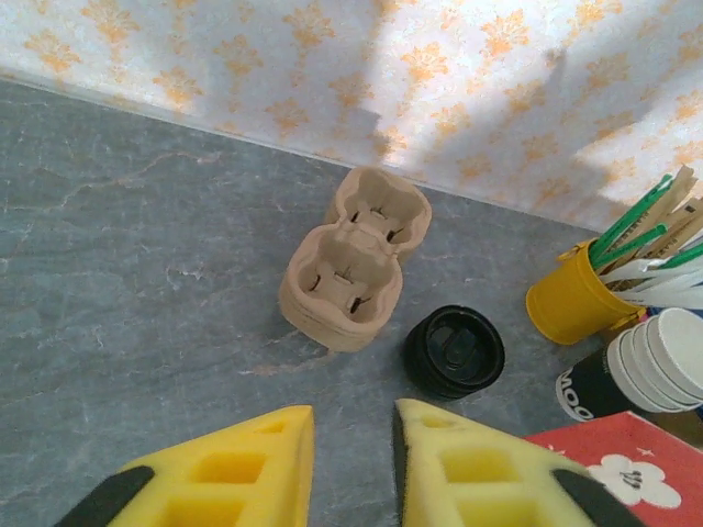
**Depth reading at the spot at (607, 470)? Roughly is fine.**
235 millimeters.

**How far does the spot at (399, 360) lie from the point of view of this shot? Roughly is fine.**
481 millimeters.

**How far would I have to move to get from the spot at (390, 203) to the spot at (302, 100) in a straight line? Roughly is fine.**
185 millimeters.

**Length of the straight line joining the spot at (157, 68) and the spot at (102, 116)? Roughly is fine.**
90 millimeters.

**Farther one, the spot at (520, 141) or the spot at (157, 68)?**
The spot at (520, 141).

**How far is the spot at (302, 100) from where the picture was taken? Roughly is fine.**
562 millimeters.

